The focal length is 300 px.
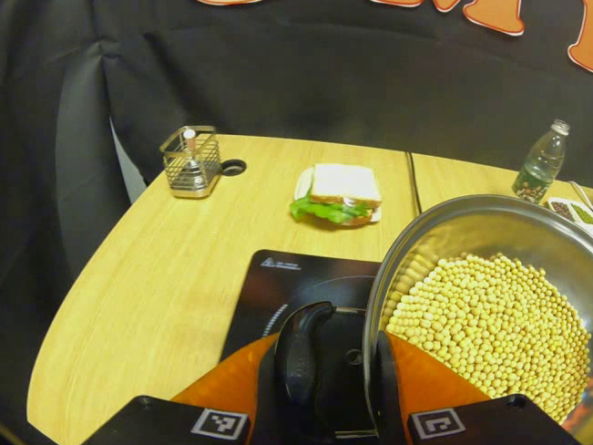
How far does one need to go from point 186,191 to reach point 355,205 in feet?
0.927

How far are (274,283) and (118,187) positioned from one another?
617 millimetres

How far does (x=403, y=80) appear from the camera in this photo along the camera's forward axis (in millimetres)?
499

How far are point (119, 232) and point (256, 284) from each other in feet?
0.903

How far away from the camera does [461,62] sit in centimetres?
42.9

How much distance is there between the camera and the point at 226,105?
0.656 m

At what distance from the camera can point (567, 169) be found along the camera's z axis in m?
0.508

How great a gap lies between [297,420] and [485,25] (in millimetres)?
685

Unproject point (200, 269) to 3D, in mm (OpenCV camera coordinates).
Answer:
(-128, 71, 371)

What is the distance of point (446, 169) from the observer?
22.60 inches

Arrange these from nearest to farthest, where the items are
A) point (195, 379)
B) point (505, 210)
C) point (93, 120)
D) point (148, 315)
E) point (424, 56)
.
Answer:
point (505, 210) < point (195, 379) < point (148, 315) < point (424, 56) < point (93, 120)

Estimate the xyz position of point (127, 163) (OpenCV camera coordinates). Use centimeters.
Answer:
(-49.3, -18.4, 73.0)

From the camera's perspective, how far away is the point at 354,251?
1.307 ft

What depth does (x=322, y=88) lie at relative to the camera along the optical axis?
564 mm

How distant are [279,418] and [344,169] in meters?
0.467

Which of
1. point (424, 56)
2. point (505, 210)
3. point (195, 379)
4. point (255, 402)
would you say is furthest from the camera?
point (424, 56)

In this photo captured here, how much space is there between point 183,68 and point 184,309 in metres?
0.638

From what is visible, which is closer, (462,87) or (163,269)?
(163,269)

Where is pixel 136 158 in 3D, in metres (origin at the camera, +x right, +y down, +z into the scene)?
(-0.478, -0.206, 0.749)

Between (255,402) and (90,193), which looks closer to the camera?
(255,402)

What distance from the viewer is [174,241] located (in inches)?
16.05

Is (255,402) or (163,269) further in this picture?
(163,269)

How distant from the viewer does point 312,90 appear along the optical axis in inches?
22.54
